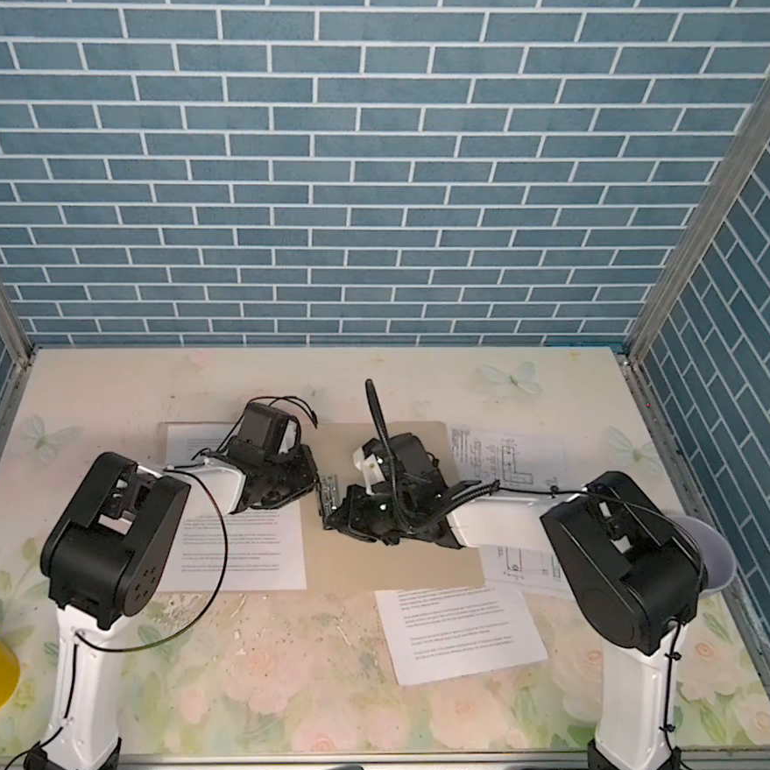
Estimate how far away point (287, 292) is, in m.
1.176
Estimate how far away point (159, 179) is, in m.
1.006
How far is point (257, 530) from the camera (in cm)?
98.1
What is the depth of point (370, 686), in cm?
84.4
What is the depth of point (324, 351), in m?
1.246
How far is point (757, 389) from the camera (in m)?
0.951
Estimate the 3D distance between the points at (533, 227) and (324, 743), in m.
0.849
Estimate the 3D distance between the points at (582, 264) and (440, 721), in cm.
79.3
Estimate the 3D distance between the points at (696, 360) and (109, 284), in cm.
103.8
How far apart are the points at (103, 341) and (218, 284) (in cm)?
28.7
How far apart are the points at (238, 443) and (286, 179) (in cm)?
43.2
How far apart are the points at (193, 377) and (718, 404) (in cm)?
89.6
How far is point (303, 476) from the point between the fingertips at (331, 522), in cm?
9.7
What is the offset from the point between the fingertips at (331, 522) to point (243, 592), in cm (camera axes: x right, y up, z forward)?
-12.8, -9.0, -6.0
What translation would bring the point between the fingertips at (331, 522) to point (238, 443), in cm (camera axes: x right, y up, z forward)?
-12.9, 12.8, -13.1
